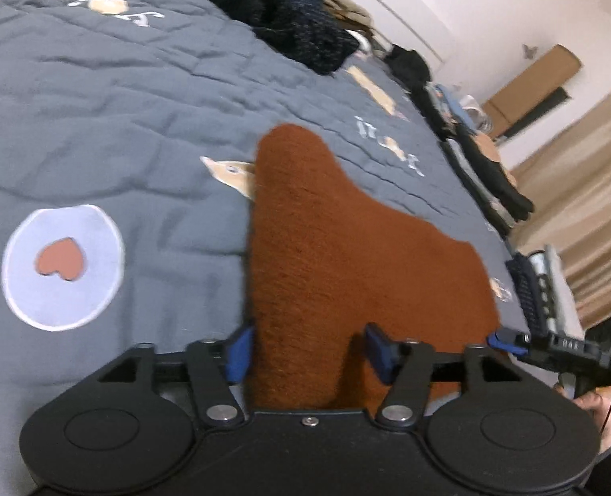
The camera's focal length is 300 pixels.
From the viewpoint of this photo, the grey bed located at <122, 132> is 167 mm away.
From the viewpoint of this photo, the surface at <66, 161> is 129 mm away.
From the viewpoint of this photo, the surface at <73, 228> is 118 mm away.
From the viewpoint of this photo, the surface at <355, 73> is 772 mm away.
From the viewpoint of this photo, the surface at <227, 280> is 164 mm away.
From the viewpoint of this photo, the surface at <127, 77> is 195 mm away.
